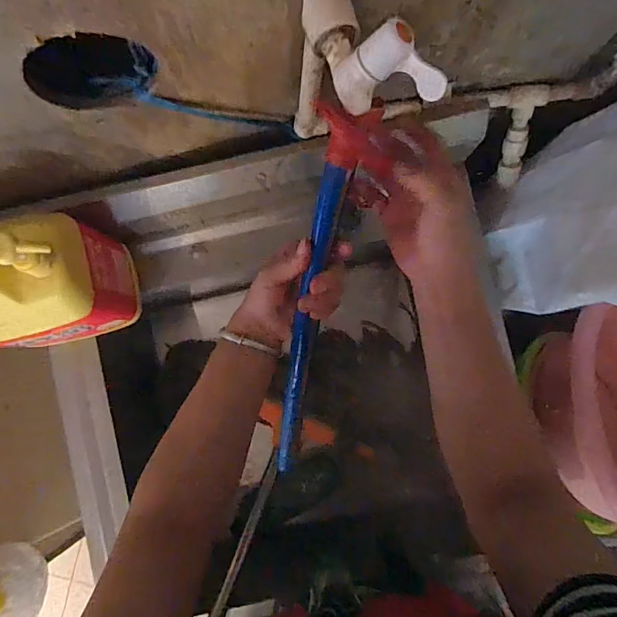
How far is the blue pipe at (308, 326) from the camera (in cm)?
43.3
